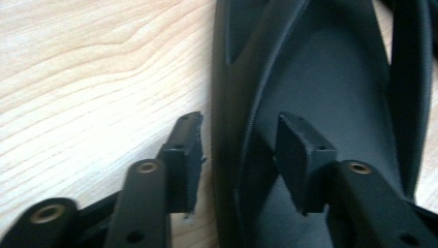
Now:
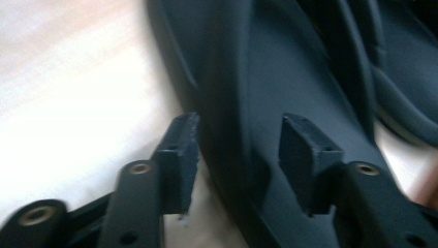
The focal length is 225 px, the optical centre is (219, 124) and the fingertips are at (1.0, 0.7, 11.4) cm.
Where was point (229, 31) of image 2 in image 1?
[355, 23]
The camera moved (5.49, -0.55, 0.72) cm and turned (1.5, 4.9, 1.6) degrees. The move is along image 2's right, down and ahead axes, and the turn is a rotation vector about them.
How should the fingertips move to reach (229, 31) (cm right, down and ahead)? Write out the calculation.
Match in image 1: (355, 23)
Lens distortion: small
With the camera's turn undone = (355, 23) rotated by (-1.5, -4.9, -1.6) degrees = (326, 31)
Parallax in x = 326 − 229 = 97 px
Pixels from centre = 326 − 219 = 107 px
Depth = (focal length × move right − pixels from centre × move ahead) ÷ parallax = (225 × 5.49 − 107 × 0.72) ÷ 97 = (1235.25 − 77.04) ÷ 97 = 1158.21 ÷ 97 = 11.9 cm
Right of the camera = (x − centre x) × depth ÷ focal length = (229 − 219) × 11.9 ÷ 225 = 0.5 cm
Down from the camera = (y − centre y) × depth ÷ focal length = (31 − 124) × 11.9 ÷ 225 = -4.9 cm
From the fingertips = (right, down, depth) − fingertips = (0.5, -4.9, 11.9) − (1.0, 0.7, 11.4) = (-0.5, -5.6, 0.5) cm
Between the fingers? no
